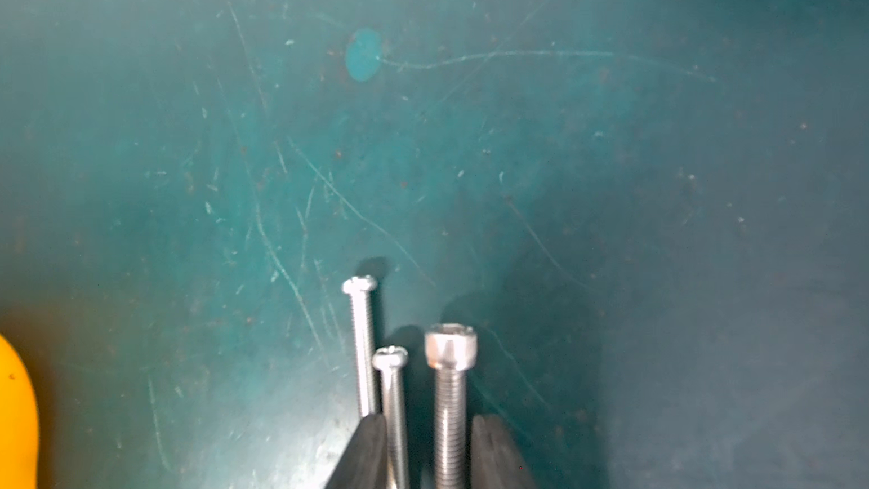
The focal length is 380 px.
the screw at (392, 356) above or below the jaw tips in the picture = above
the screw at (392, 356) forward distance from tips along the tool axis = 0.012 m
